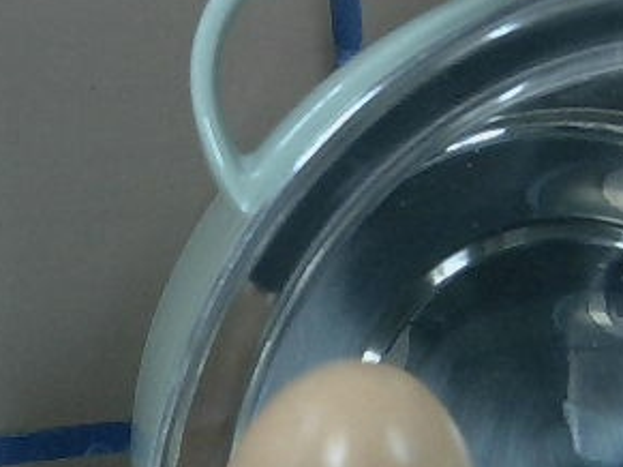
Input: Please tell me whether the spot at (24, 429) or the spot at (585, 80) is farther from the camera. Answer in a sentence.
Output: The spot at (24, 429) is the more distant one.
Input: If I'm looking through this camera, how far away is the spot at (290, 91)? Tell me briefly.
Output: 0.34 m, roughly.
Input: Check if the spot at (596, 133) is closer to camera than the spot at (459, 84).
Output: no
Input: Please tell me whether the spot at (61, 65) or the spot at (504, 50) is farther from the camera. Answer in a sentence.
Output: The spot at (61, 65) is farther.
